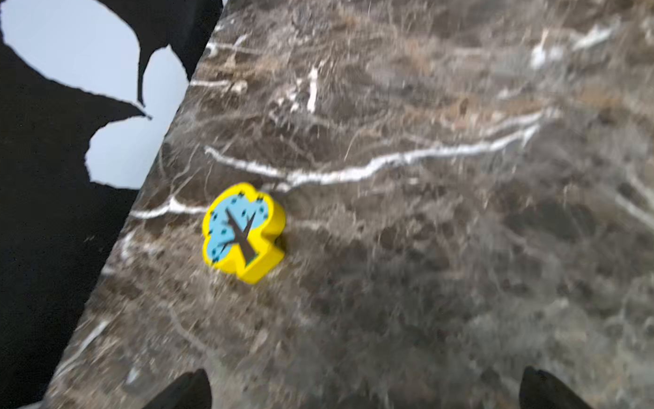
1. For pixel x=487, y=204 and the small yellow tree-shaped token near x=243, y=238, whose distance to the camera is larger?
the small yellow tree-shaped token near x=243, y=238
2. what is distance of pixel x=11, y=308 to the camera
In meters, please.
0.230 m
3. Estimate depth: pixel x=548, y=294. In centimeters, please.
12.4 cm
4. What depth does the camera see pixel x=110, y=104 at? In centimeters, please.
28.2 cm
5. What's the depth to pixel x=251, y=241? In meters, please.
0.185 m
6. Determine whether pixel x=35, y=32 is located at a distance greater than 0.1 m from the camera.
yes
